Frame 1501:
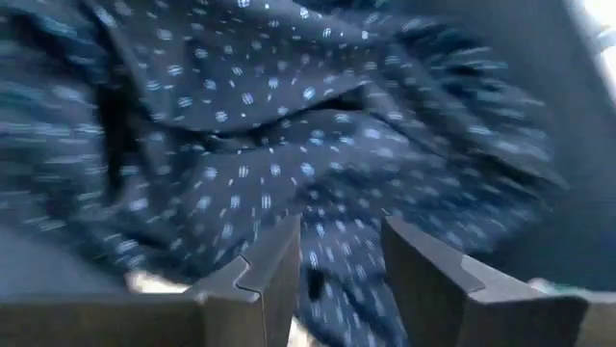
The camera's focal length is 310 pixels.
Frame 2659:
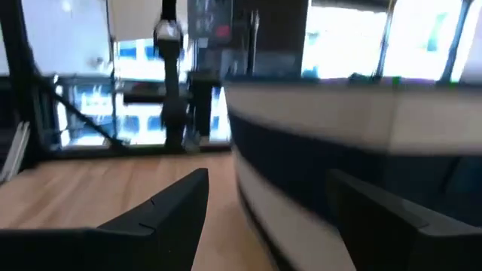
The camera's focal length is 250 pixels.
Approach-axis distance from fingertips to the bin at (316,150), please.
5.2 cm.
